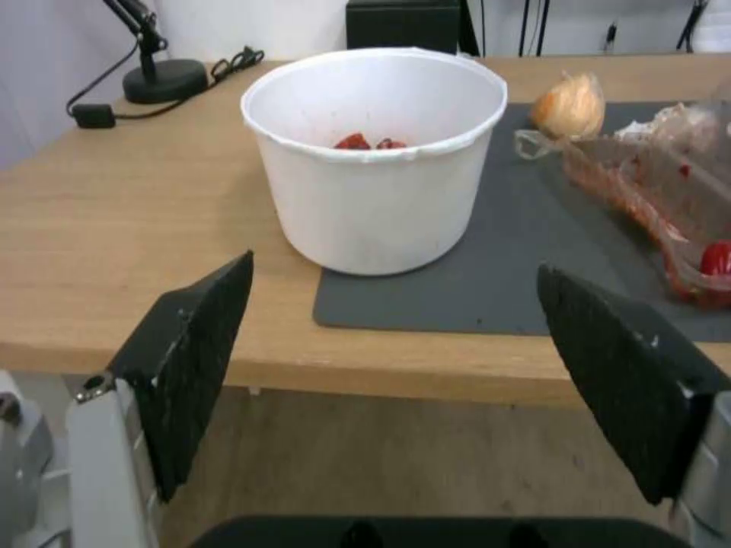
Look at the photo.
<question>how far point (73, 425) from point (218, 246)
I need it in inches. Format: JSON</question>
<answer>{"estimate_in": 11.9}</answer>
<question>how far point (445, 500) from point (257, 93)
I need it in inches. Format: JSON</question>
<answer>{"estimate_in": 37.2}</answer>
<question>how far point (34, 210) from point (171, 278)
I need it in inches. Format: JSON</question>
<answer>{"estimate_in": 9.0}</answer>
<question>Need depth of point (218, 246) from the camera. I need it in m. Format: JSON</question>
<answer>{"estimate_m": 0.354}</answer>
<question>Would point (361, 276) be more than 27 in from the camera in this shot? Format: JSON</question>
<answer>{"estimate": false}</answer>
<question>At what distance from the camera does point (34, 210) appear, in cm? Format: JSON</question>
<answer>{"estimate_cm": 41.3}</answer>
